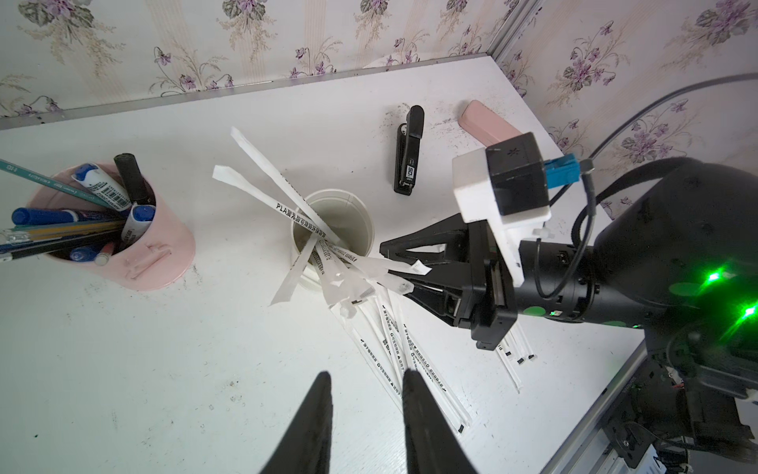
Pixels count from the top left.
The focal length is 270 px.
Query: Moving straight at a fixed speed, which of the stapler or the straws would take the camera more seconds to touch?
Result: The stapler.
Query: Would it be wrong to deny that the stapler is to the left of the straws, from the camera's perspective?
Result: No.
Query: Which side of the stapler is its far side from the gripper, right or left, as the camera sees it?
Result: Right.
Query: In the camera's view, which direction should the gripper travel to get farther from the straws, right or left?
Result: Right.
